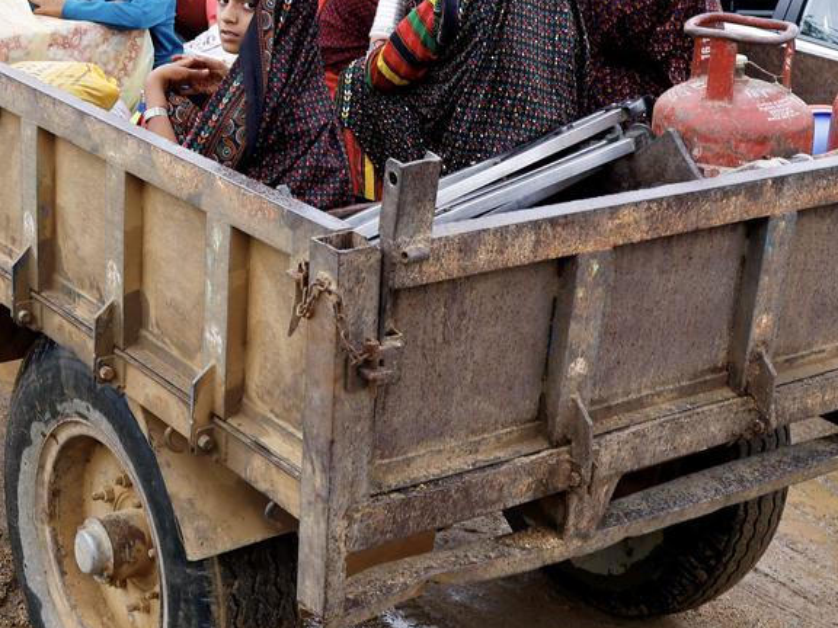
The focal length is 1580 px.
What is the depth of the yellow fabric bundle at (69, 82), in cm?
410.2
